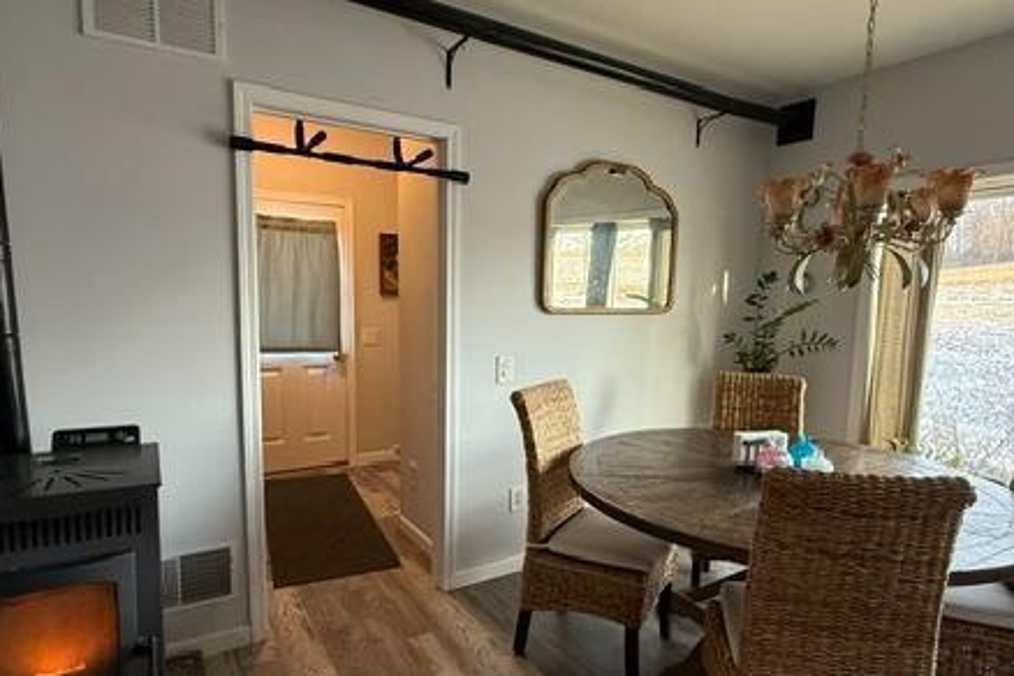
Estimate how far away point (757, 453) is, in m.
2.055
